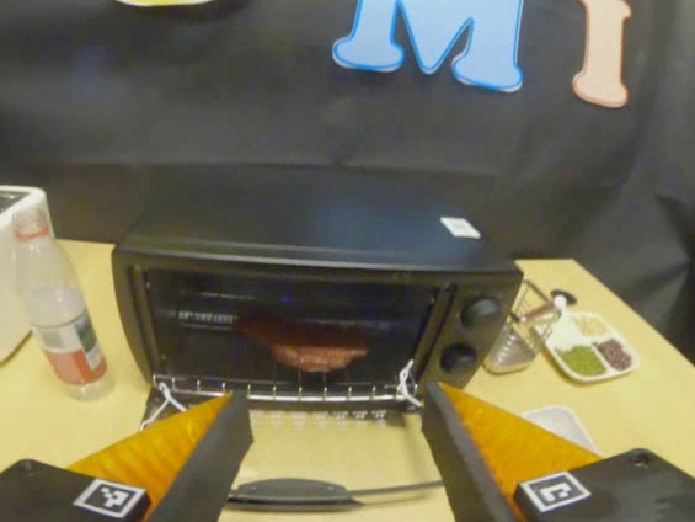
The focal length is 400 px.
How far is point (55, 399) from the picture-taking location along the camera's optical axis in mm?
318

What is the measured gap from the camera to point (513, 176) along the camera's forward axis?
2.289ft

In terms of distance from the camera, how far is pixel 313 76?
543 mm

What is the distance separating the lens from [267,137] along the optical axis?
22.85 inches

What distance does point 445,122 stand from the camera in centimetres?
62.1

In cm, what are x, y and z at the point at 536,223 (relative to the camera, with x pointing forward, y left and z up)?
(76.9, -40.6, 8.2)

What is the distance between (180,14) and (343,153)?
0.372m

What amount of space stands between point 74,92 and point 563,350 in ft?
2.861

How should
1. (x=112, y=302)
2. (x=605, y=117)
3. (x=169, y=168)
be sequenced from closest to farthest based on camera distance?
(x=112, y=302), (x=169, y=168), (x=605, y=117)

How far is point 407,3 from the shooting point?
0.498 meters

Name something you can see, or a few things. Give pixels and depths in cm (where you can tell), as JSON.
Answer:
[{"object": "pale tray", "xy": [560, 421], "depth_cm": 37.2}, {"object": "small divided dish", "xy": [591, 350], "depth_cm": 49.8}, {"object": "clear bottle", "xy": [58, 310]}, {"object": "clear glass container", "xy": [519, 340]}, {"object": "oven door", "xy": [326, 459], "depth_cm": 32.5}]

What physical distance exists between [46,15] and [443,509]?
902mm

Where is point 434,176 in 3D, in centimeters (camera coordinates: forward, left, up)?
(67.1, -15.7, 16.7)

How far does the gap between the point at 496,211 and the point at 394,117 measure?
298 mm

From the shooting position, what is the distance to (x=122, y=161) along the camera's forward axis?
1.792 ft

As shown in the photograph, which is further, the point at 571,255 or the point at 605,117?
the point at 571,255

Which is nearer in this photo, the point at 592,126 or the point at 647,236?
the point at 592,126

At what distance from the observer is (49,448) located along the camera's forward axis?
0.257 m
